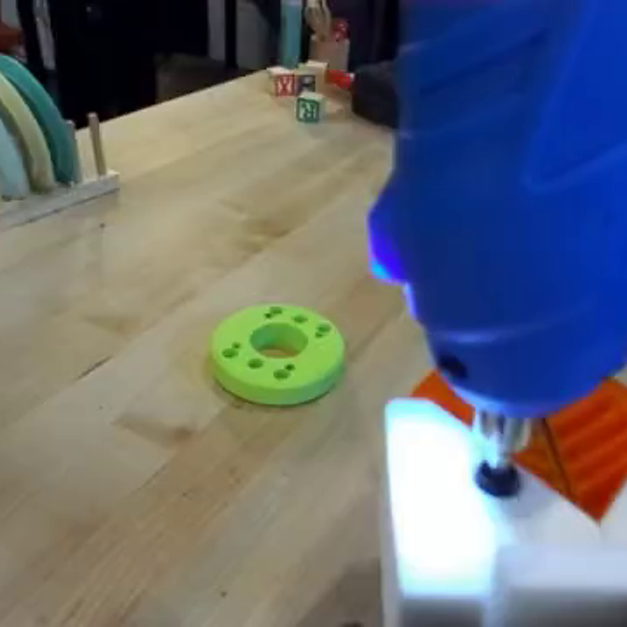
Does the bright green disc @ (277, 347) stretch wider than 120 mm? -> no
